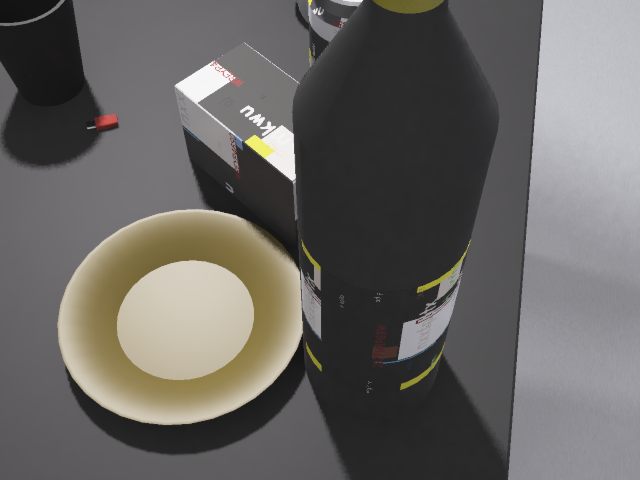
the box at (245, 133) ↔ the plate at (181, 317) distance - 13 centimetres
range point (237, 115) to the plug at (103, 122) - 15 centimetres
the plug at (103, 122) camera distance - 66 centimetres
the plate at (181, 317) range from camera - 55 centimetres
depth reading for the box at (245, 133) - 55 centimetres
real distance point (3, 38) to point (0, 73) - 10 centimetres
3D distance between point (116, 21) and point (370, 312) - 45 centimetres
